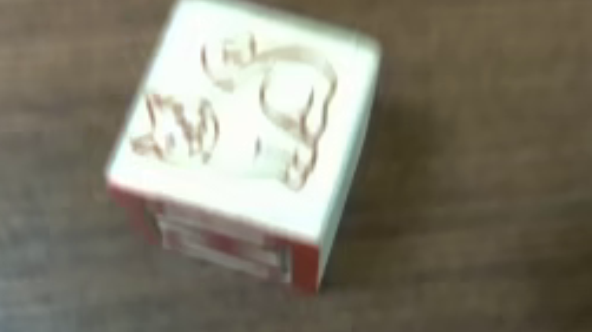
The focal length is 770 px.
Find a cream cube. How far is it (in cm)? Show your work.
Position in the image: (234, 161)
Endpoints: (132, 103), (351, 169)
Span in the image = sqrt((351 - 132)^2 + (169 - 103)^2) = 229 px
Physical span ≈ 3.1 cm
Depth = focal length * physical span / span in the image = 770 * 3.1 / 229 = 10.4 cm
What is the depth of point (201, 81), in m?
0.104
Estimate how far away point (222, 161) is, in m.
0.101
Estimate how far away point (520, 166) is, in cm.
13.8
